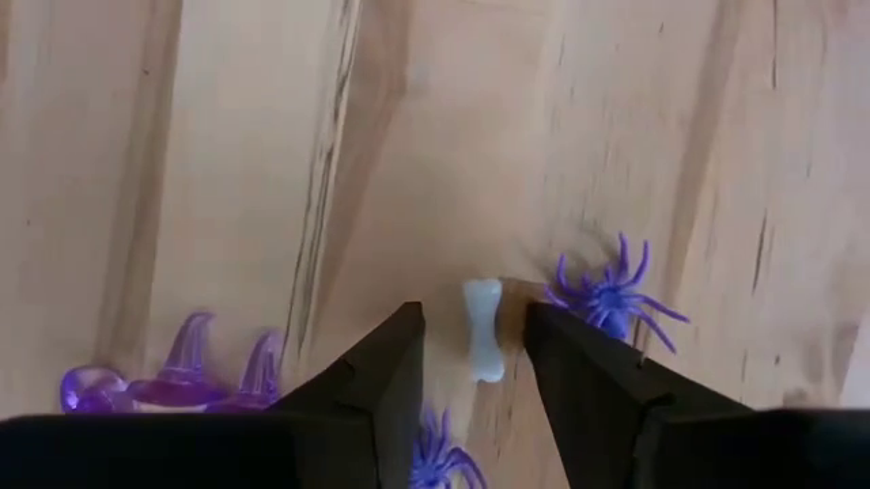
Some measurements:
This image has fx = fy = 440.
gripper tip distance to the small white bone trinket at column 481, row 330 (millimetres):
3
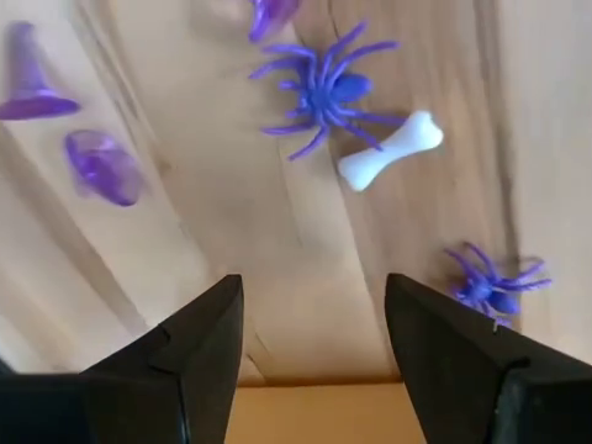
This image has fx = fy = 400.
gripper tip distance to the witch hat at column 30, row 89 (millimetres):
95
